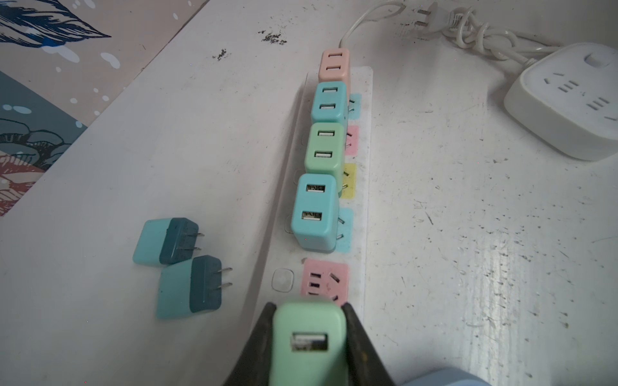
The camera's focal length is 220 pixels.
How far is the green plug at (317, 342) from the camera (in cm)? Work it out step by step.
Real size ≈ 2.4 cm
Opposite edges: (272, 342), (345, 342)
Size in the image = 345 − 272 = 73 px
Distance from the camera = focal length × real size / size in the image = 220 × 2.4 / 73 = 7.2 cm
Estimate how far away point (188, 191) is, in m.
0.26
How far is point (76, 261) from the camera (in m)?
0.24
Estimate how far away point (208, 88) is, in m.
0.34
